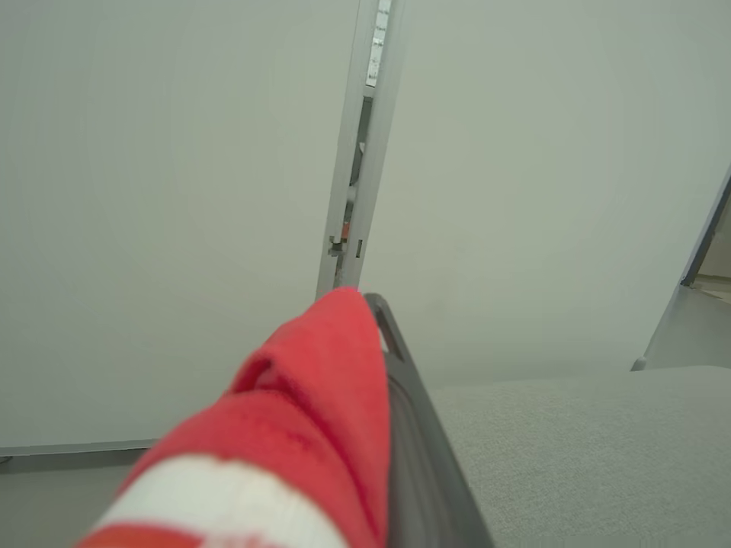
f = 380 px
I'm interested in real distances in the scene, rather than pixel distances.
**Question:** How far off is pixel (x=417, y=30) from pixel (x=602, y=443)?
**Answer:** 25.4 in.

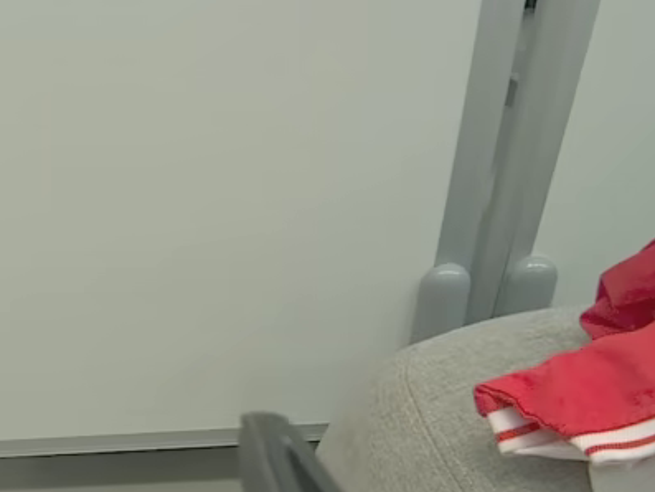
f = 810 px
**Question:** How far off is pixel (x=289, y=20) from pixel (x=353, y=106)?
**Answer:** 3.2 in.

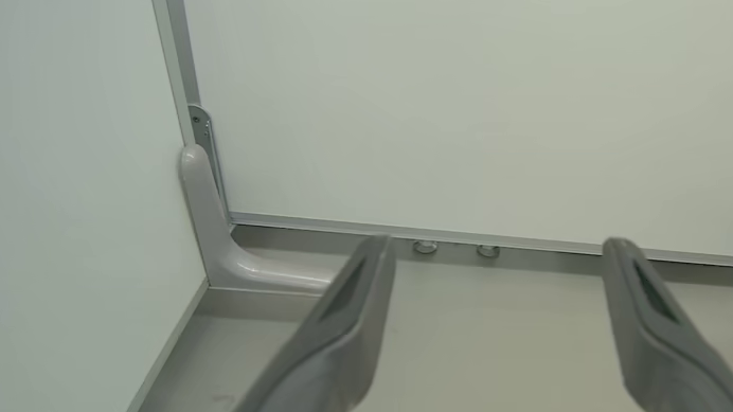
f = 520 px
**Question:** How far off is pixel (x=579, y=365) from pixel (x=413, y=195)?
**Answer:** 12.8 in.

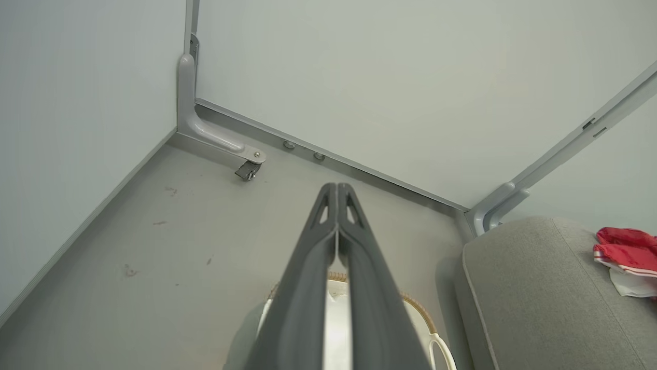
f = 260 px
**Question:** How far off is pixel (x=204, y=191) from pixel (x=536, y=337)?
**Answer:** 28.2 in.

